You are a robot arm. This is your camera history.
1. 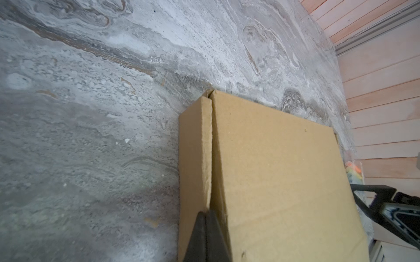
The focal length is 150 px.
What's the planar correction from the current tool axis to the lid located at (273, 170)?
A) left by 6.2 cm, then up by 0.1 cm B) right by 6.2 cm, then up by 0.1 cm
B
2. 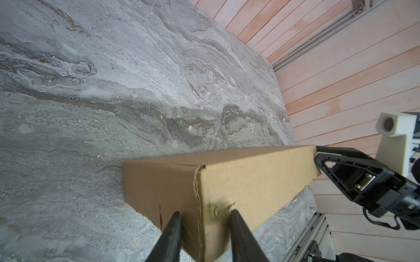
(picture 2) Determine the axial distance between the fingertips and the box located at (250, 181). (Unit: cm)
2.5 cm.
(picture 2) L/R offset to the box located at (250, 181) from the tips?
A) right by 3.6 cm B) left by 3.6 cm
A
